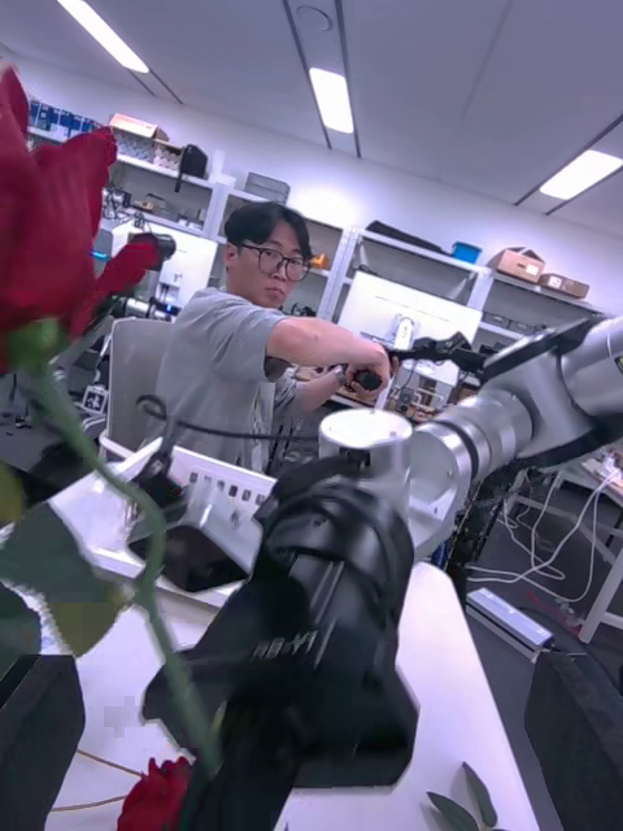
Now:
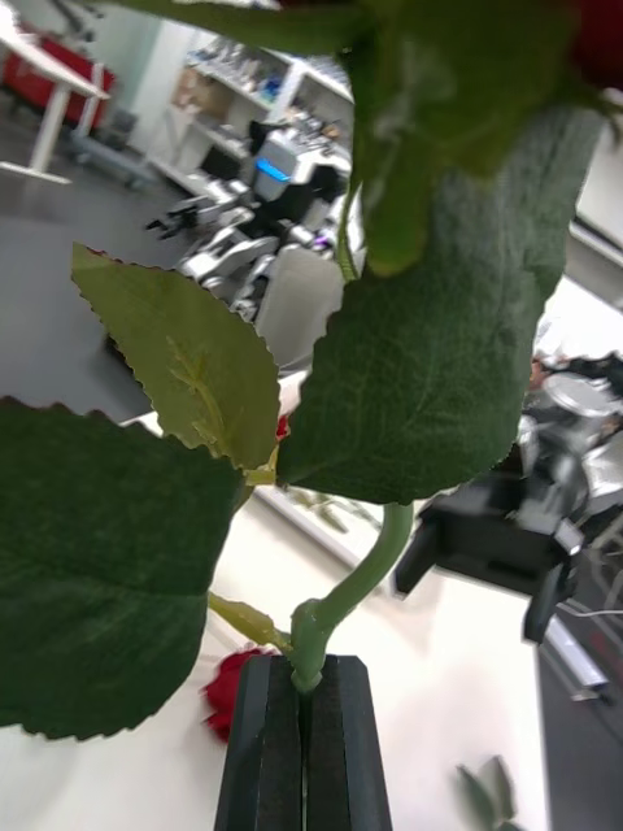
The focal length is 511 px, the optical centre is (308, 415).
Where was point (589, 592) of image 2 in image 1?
[513, 557]
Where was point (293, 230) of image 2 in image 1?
[128, 303]
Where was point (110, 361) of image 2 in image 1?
out of view
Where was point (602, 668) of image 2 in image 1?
[544, 623]
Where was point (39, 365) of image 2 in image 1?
out of view
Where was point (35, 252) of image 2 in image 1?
out of view
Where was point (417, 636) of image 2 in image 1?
hidden
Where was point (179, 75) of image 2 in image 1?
out of view
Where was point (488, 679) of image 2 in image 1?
[435, 685]
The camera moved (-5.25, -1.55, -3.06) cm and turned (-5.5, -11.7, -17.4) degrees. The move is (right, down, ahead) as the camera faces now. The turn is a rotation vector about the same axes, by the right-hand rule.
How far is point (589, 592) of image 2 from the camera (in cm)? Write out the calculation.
Same point in image 1: (513, 557)
Lens distortion: small
Without the rotation = (513, 557) rotated by (5.5, 11.7, 17.4) degrees = (586, 592)
Shift in x = 586 - 589 = -3 px, too small to triangulate
Estimated depth ≈ 305.3 cm
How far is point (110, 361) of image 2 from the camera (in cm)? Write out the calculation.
Same point in image 1: out of view, so can't triangulate
Estimated depth ≈ 236.9 cm
